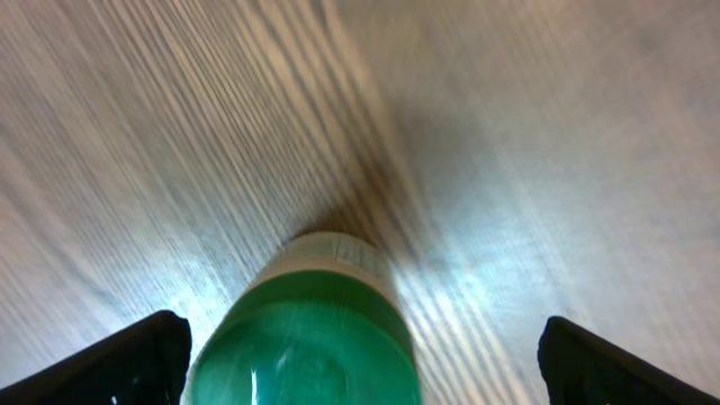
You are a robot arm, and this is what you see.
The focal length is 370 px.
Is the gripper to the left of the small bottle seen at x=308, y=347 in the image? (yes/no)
No

